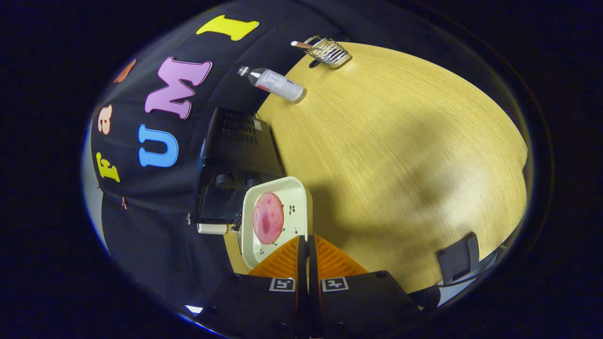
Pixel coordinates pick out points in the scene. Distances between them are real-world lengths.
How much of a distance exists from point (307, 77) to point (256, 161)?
326mm

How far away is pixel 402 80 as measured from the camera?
167mm

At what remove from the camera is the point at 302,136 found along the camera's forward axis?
35.4cm

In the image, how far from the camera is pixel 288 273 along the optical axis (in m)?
0.08

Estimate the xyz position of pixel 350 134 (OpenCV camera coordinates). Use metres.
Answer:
(0.077, -0.081, 0.250)

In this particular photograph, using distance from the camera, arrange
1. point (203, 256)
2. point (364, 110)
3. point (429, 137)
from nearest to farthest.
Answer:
point (429, 137)
point (364, 110)
point (203, 256)

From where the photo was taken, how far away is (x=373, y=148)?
0.22 m

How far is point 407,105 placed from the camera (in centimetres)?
16.9

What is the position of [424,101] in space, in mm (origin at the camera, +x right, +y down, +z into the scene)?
(170, -123, 146)

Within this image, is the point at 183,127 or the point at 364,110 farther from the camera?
the point at 183,127

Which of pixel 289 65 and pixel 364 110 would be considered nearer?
pixel 364 110

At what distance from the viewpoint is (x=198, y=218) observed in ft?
1.22

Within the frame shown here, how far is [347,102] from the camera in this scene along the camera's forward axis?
10.17 inches

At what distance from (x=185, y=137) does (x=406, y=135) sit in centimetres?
94.2

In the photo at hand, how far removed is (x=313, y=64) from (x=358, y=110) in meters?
0.30

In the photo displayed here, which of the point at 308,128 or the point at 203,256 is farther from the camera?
the point at 203,256

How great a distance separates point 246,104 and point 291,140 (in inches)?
18.79

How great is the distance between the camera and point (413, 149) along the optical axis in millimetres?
166

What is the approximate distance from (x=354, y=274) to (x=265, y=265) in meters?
0.06

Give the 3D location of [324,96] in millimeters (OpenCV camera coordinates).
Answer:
(42, -208, 309)

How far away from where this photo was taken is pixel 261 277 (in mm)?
66

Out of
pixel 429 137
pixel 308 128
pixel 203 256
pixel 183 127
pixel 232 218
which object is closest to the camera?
pixel 429 137

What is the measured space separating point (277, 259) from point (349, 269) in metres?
0.05
